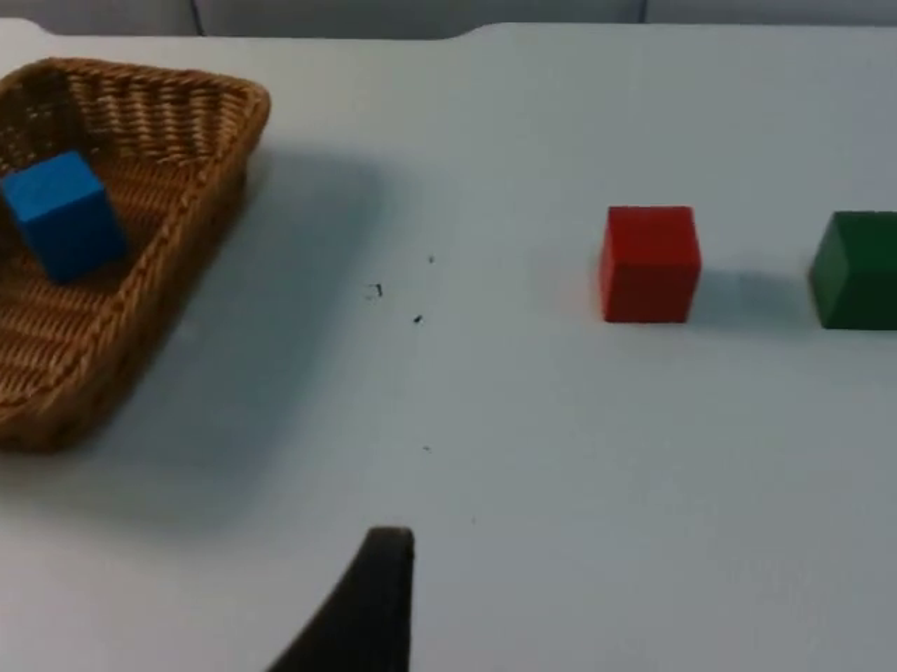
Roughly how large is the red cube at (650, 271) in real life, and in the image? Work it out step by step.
Physical span ≈ 6.8 cm
Edge pixels: (650, 207), (650, 322)
Span in the image = 322 − 207 = 115 px
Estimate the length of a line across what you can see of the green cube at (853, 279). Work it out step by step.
Physical span ≈ 6.7 cm
Edge pixels: (853, 212), (853, 328)
Span in the image = 328 − 212 = 116 px
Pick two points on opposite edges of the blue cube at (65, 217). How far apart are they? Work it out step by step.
Physical span ≈ 7.1 cm
Edge pixels: (39, 162), (91, 271)
Span in the image = √((91 − 39)² + (271 − 162)²) = 121 px
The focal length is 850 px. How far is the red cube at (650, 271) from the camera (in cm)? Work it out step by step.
Depth = focal length × physical span / span in the image = 850 × 6.8 / 115 = 50.3 cm
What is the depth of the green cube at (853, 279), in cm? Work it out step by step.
Depth = focal length × physical span / span in the image = 850 × 6.7 / 116 = 49.1 cm
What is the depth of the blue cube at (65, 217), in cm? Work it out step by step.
Depth = focal length × physical span / span in the image = 850 × 7.1 / 121 = 49.9 cm
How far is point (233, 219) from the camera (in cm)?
59.1
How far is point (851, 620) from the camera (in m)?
0.393
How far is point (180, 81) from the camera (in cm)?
58.5
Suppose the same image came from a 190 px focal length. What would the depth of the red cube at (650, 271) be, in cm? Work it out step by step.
Depth = focal length × physical span / span in the image = 190 × 6.8 / 115 = 11.2 cm
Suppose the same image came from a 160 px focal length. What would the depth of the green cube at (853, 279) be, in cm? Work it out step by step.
Depth = focal length × physical span / span in the image = 160 × 6.7 / 116 = 9.2 cm
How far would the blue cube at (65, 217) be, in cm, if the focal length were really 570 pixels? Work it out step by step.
Depth = focal length × physical span / span in the image = 570 × 7.1 / 121 = 33.4 cm
